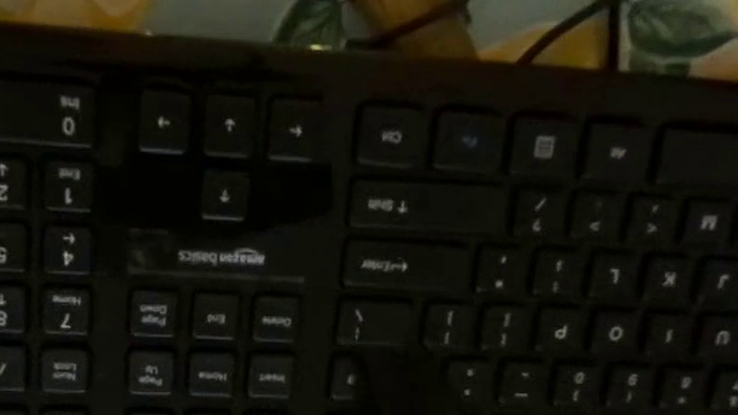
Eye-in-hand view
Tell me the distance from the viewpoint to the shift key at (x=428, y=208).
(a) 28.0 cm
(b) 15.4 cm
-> (a) 28.0 cm
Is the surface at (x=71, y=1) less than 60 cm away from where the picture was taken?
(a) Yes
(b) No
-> (a) Yes
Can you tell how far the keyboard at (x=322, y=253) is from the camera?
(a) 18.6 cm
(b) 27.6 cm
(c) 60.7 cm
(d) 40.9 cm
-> (b) 27.6 cm
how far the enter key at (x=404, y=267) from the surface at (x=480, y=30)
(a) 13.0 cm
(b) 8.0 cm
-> (b) 8.0 cm
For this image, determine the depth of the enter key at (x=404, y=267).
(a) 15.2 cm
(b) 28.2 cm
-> (b) 28.2 cm
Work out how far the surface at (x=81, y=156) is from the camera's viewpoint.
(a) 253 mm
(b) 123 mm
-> (a) 253 mm
